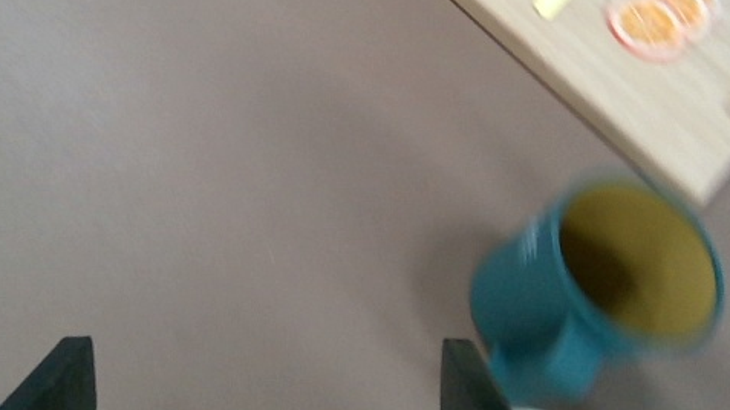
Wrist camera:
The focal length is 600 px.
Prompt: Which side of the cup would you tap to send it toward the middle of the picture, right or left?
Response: Right

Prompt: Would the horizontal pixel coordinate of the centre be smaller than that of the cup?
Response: Yes

